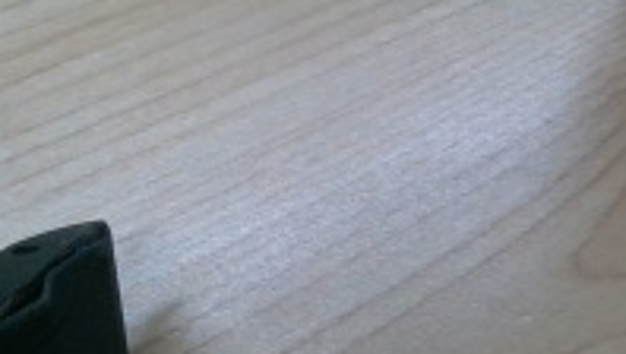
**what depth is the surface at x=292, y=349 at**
99 millimeters

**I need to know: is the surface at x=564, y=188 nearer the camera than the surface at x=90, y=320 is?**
Nope

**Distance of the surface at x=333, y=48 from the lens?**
123 millimeters

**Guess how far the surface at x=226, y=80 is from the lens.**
122 millimeters

